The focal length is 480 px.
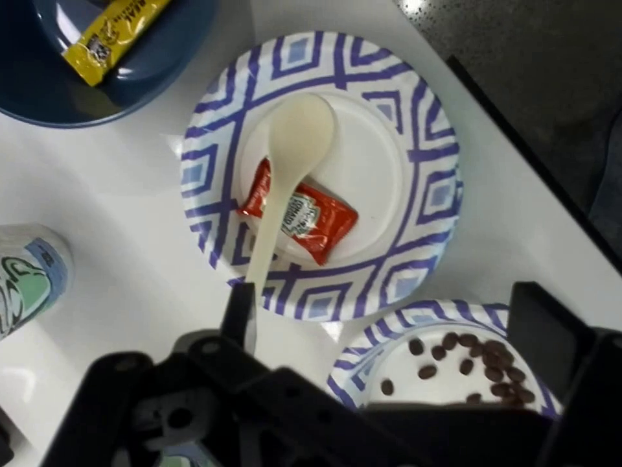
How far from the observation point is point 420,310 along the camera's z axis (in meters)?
0.251

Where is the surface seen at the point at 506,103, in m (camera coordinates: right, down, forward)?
(0.411, -0.274, 1.017)

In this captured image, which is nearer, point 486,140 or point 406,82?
point 406,82

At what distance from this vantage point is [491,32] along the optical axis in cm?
99.8

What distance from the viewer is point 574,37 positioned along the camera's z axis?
3.196 feet

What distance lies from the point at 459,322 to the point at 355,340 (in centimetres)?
6.1

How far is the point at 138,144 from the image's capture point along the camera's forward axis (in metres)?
0.299

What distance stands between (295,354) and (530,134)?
2.966ft

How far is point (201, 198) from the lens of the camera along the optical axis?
0.868 ft

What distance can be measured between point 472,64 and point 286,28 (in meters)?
0.854

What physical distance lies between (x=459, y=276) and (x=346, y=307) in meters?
0.075

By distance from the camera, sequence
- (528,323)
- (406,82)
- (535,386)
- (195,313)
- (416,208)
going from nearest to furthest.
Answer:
1. (528,323)
2. (406,82)
3. (416,208)
4. (535,386)
5. (195,313)

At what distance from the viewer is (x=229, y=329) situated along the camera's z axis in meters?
0.126

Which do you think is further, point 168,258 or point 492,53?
point 492,53

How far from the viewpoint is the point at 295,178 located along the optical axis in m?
0.265

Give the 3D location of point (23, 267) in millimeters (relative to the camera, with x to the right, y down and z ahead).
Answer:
(-168, 20, 272)

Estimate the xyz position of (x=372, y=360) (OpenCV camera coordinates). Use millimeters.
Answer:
(37, 77, 287)

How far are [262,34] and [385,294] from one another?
0.164m

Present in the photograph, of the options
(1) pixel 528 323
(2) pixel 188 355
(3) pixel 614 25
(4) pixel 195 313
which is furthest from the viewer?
(3) pixel 614 25

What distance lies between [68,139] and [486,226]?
10.55 inches

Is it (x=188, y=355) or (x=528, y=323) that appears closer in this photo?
(x=188, y=355)

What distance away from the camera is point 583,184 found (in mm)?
1022

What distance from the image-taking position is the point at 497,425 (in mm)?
91
